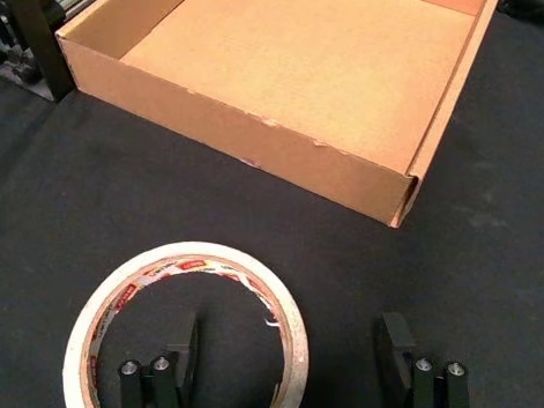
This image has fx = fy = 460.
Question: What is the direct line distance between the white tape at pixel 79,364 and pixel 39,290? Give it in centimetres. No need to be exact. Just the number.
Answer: 4

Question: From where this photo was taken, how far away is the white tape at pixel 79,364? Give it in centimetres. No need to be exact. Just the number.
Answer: 17

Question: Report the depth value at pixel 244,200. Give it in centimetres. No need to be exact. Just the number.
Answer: 22

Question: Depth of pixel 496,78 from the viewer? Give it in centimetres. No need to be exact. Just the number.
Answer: 28

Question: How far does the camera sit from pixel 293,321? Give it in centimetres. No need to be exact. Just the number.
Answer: 18

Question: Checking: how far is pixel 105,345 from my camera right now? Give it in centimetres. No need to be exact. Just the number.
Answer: 18

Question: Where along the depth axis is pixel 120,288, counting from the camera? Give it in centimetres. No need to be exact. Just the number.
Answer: 19

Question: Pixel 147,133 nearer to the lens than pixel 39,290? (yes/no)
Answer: No.

